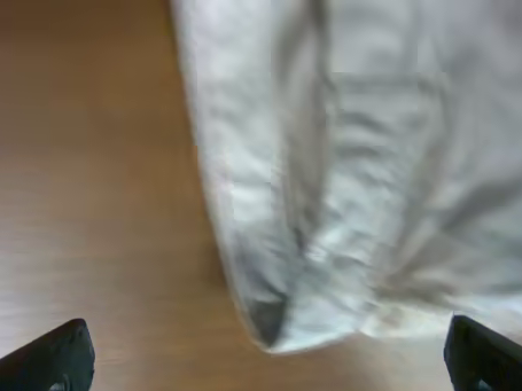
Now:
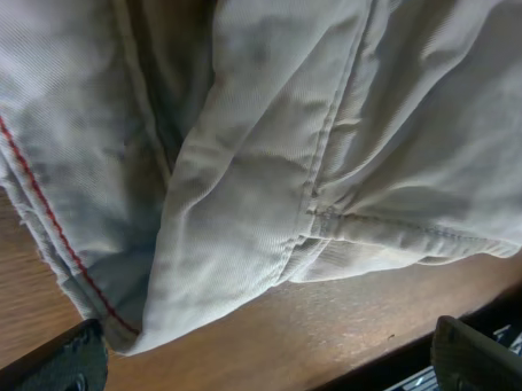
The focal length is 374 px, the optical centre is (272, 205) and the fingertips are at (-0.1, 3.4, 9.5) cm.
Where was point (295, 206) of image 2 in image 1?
[361, 283]
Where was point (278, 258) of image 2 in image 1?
[352, 311]
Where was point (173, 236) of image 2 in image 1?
[297, 292]
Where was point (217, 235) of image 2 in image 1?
[320, 294]
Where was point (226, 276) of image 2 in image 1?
[325, 316]
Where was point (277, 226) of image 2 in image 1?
[351, 293]
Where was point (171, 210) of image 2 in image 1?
[297, 279]
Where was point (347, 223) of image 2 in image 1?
[389, 294]
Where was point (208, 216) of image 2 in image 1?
[315, 283]
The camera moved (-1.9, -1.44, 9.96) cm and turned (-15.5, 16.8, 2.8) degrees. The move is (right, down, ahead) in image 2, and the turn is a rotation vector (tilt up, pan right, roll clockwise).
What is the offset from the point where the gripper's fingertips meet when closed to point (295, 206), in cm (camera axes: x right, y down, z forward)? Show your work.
Match in image 1: (361, 283)
Lens distortion: small
Corrected for the turn = (361, 283) rotated by (15.5, -16.8, -2.8) degrees = (250, 178)
Shift in x = 250 − 295 = -45 px
Pixels from centre = 250 − 272 = -22 px
Depth = (focal length × move right − pixels from centre × move ahead) ÷ shift = (374 × (-1.9) − (-22) × 9.96) ÷ (-45) = (-710.6 − (-219.12)) ÷ (-45) = -491.48 ÷ (-45) = 10.9 cm
Right of the camera = (x − centre x) × depth ÷ focal length = (295 − 272) × 10.9 ÷ 374 = 0.7 cm
Down from the camera = (y − centre y) × depth ÷ focal length = (206 − 205) × 10.9 ÷ 374 = 0.0 cm
From the fingertips = (right, down, depth) − fingertips = (0.7, 0.0, 10.9) − (-0.1, 3.4, 9.5) = (0.8, -3.4, 1.4) cm
Between the fingers? no
